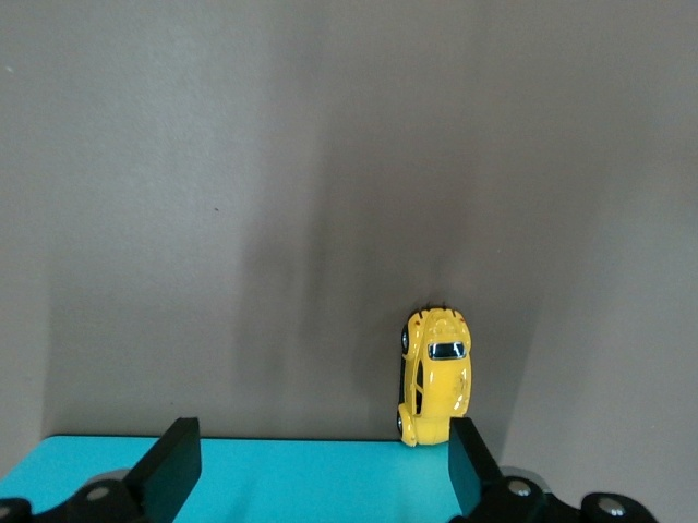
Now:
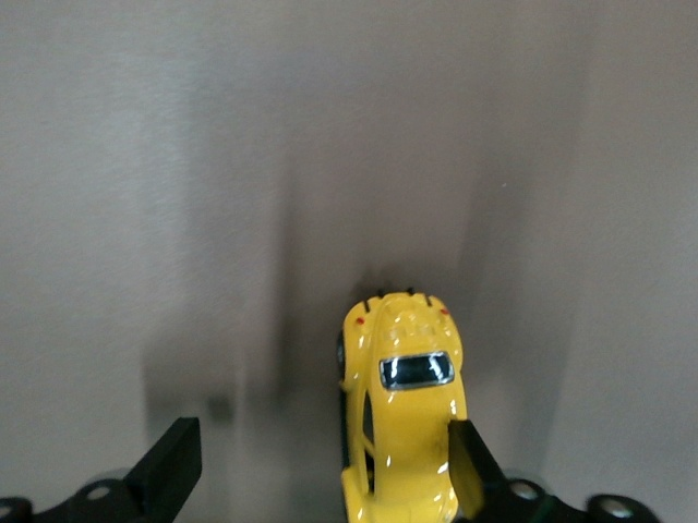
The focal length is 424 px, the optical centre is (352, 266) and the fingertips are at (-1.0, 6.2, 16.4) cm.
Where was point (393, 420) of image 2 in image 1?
[433, 376]
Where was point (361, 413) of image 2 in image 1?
[416, 371]
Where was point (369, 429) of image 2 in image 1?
[420, 380]
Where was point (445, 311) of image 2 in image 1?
[462, 319]
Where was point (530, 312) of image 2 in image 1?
[508, 321]
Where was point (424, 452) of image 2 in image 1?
[448, 392]
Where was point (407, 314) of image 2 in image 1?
[442, 320]
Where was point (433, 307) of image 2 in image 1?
[456, 317]
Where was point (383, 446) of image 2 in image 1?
[427, 388]
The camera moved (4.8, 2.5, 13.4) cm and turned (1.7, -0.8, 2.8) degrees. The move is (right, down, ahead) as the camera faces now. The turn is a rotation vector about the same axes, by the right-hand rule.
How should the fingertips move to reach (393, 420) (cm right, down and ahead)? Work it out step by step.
Match in image 1: (433, 376)
Lens distortion: small
Without the rotation = (433, 376) rotated by (-1.7, 0.8, -2.8) degrees = (445, 386)
Parallax in x = 445 - 393 = 52 px
Pixels from centre = 445 - 352 = 93 px
Depth = (focal length * move right - pixels from centre * move ahead) / parallax = (424 * 4.8 - 93 * 13.4) / 52 = (2035.2 - 1246.2) / 52 = 789 / 52 = 15.2 cm
Right of the camera = (x - centre x) * depth / focal length = (393 - 352) * 15.2 / 424 = 1.5 cm
Down from the camera = (y - centre y) * depth / focal length = (420 - 266) * 15.2 / 424 = 5.5 cm
From the fingertips = (right, down, depth) - fingertips = (1.5, 5.5, 15.2) - (-1.0, 6.2, 16.4) = (2.5, -0.7, -1.2) cm
Would the fingertips close on that exact spot? maybe
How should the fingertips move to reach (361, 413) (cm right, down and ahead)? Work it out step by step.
Match in image 1: (416, 371)
Lens distortion: small
Without the rotation = (416, 371) rotated by (-1.7, 0.8, -2.8) degrees = (428, 381)
Parallax in x = 428 - 361 = 67 px
Pixels from centre = 428 - 352 = 76 px
Depth = (focal length * move right - pixels from centre * move ahead) / parallax = (424 * 4.8 - 76 * 13.4) / 67 = (2035.2 - 1018.4) / 67 = 1016.8 / 67 = 15.2 cm
Right of the camera = (x - centre x) * depth / focal length = (361 - 352) * 15.2 / 424 = 0.3 cm
Down from the camera = (y - centre y) * depth / focal length = (413 - 266) * 15.2 / 424 = 5.3 cm
From the fingertips = (right, down, depth) - fingertips = (0.3, 5.3, 15.2) - (-1.0, 6.2, 16.4) = (1.3, -0.9, -1.2) cm
Would the fingertips close on that exact spot? yes
